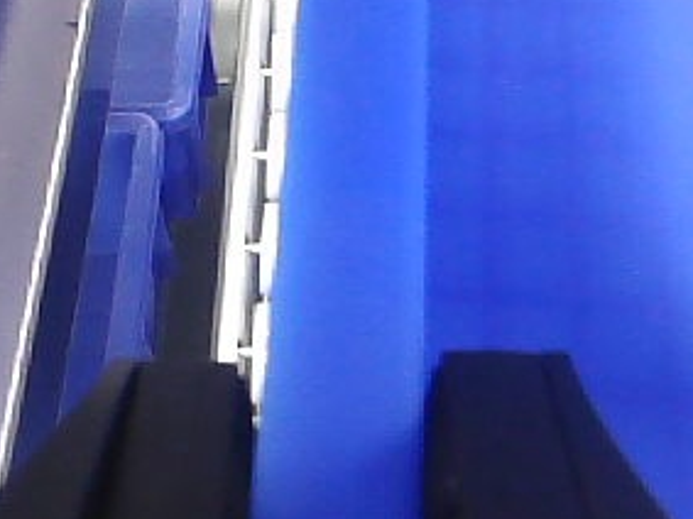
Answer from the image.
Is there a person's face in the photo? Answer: No, there isn't.
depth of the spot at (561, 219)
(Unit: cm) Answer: 30.3 cm.
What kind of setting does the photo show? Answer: It's a close-up view of what looks like a storage or work area with plastic containers beside a pale, slotted strip.
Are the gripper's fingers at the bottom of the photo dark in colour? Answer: Yes, they're black.
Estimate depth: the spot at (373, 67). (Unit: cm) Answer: 13.6 cm.
